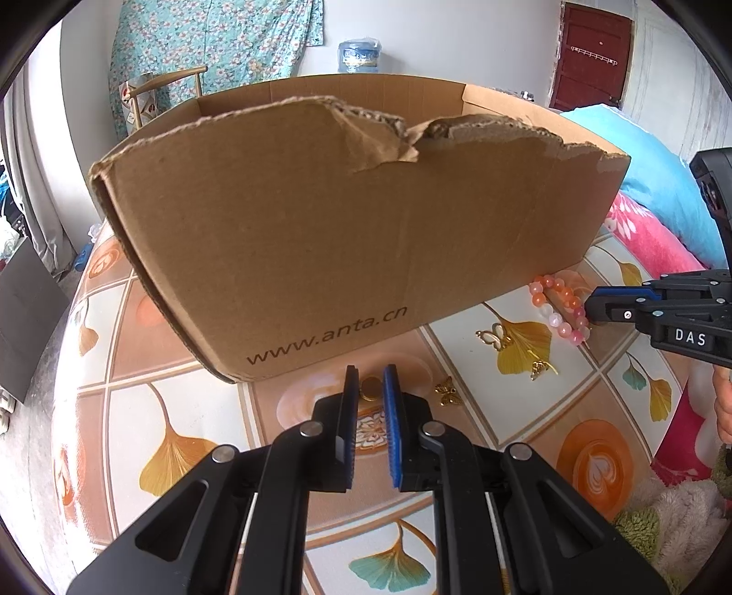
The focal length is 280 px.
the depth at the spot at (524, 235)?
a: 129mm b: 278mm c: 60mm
a
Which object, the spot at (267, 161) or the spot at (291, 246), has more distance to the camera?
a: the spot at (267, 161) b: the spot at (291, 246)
b
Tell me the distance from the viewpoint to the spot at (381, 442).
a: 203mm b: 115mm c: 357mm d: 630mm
b
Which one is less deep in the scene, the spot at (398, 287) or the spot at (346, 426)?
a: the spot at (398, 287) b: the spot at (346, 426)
b
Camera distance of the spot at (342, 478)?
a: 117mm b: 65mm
b
